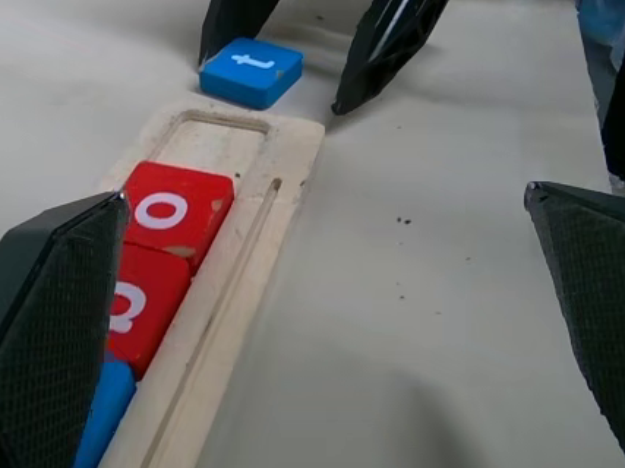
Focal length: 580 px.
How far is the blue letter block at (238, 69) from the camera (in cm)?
22.5
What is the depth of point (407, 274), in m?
0.158
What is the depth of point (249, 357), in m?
0.139
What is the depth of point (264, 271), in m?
0.156
